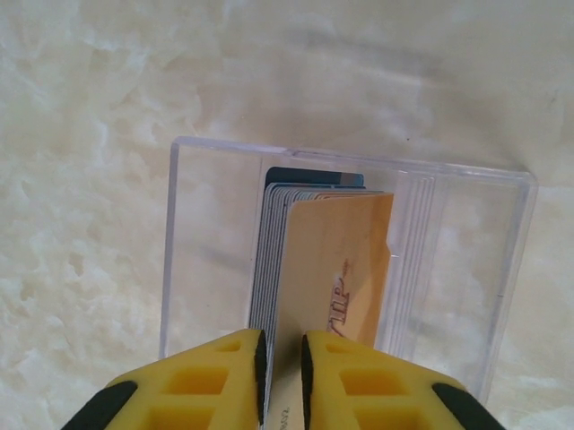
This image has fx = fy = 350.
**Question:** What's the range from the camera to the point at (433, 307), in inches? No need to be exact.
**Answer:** 6 in

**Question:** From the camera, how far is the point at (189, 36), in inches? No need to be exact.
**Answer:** 7 in

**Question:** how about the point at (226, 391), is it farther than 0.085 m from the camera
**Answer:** nope

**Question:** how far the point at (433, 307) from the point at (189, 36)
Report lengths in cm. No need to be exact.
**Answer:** 17 cm

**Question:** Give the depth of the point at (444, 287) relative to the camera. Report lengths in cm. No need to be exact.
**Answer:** 15 cm

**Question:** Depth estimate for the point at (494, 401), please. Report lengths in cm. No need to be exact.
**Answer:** 15 cm

